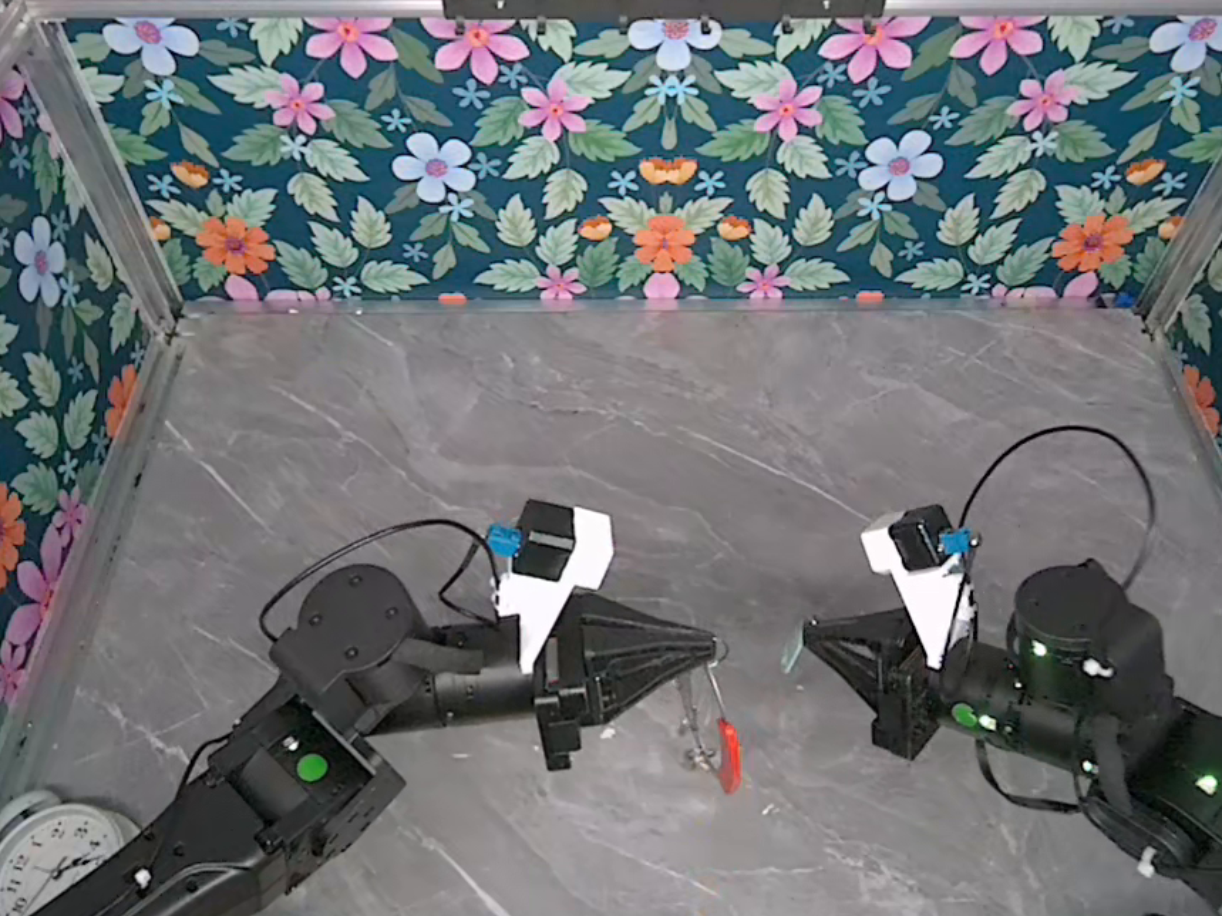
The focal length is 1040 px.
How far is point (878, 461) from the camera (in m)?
1.09
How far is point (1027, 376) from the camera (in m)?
1.17
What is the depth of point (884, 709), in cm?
66.4
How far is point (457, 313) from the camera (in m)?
1.25
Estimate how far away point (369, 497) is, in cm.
106.9
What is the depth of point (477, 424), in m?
1.13
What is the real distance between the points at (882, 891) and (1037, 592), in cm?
38.2
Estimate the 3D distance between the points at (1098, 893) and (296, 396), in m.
0.90
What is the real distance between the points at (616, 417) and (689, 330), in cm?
16.1
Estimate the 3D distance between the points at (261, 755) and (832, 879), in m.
0.51
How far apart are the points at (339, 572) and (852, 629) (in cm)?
36.5
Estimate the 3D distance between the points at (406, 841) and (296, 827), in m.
0.36
